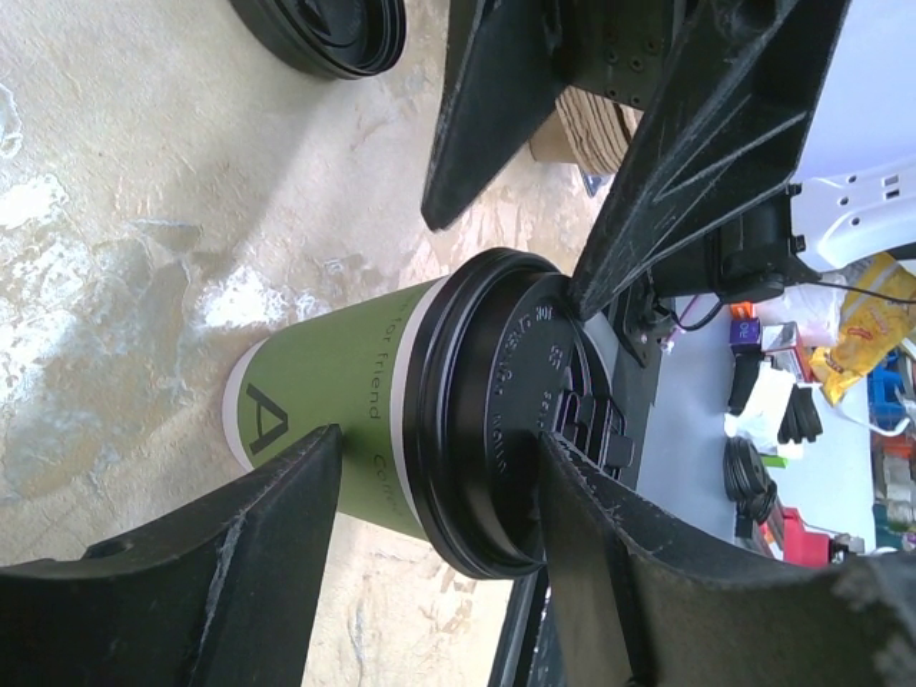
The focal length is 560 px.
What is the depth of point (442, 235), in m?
0.311
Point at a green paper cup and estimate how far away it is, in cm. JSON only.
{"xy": [444, 375], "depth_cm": 12.6}
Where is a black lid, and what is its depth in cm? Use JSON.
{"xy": [361, 35], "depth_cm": 25.4}
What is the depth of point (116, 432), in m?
0.172
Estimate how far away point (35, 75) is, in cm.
16.0
